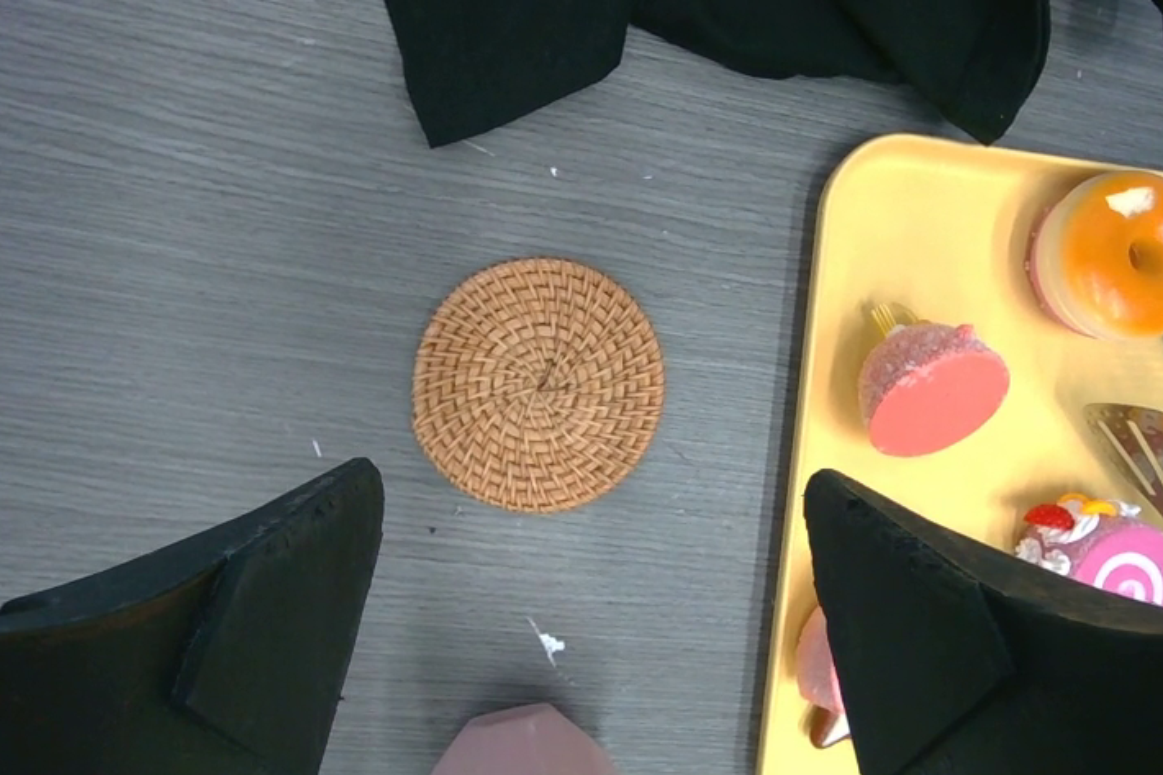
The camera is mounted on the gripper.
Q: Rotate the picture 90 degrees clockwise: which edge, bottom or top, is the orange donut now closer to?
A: bottom
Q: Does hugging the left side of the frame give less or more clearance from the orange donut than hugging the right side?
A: more
